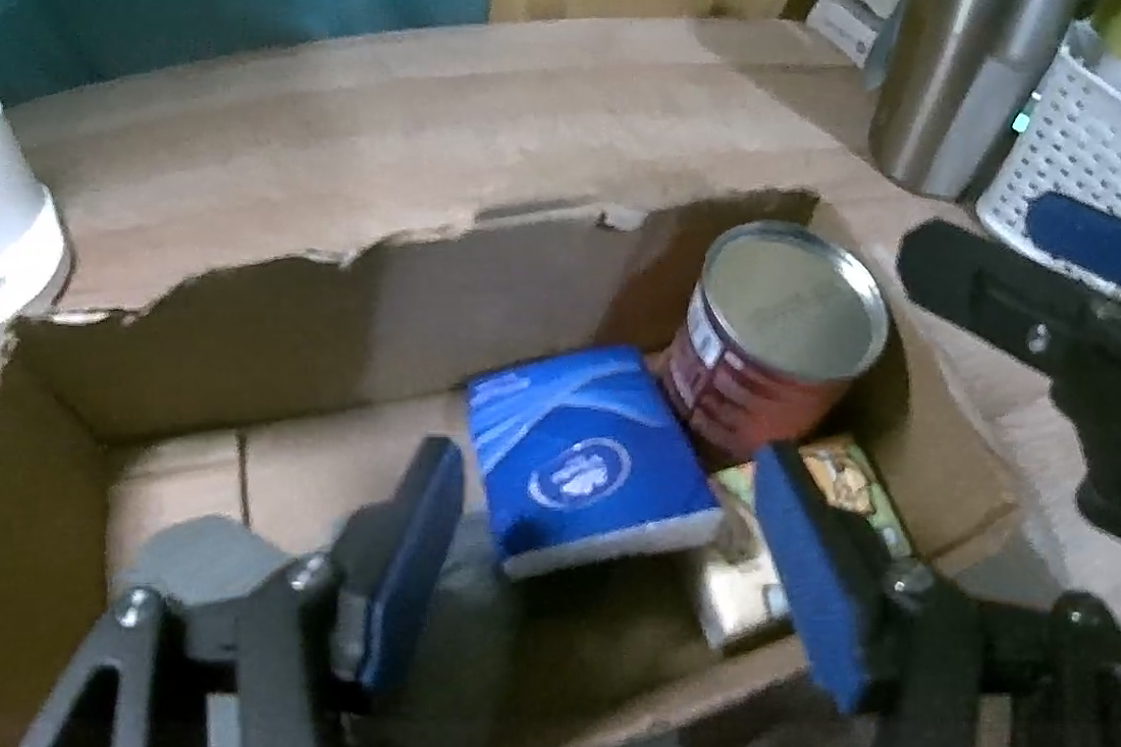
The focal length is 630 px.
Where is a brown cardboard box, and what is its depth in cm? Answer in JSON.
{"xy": [321, 367], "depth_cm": 17.2}
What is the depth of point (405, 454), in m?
0.185
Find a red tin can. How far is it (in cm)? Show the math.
Position in the image: (786, 312)
Endpoints: (698, 282), (833, 404)
Apparent span = √((833 − 698)² + (404 − 282)²) = 182 px
True span ≈ 4.9 cm
Depth = focal length × true span / apparent span = 630 × 4.9 / 182 = 17.0 cm
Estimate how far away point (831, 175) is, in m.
0.324
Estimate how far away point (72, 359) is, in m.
0.131
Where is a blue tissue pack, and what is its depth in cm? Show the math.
Position in the image: (587, 464)
Endpoints: (485, 483), (685, 438)
Apparent span = √((685 − 485)² + (483 − 438)²) = 205 px
True span ≈ 5.4 cm
Depth = focal length × true span / apparent span = 630 × 5.4 / 205 = 16.6 cm
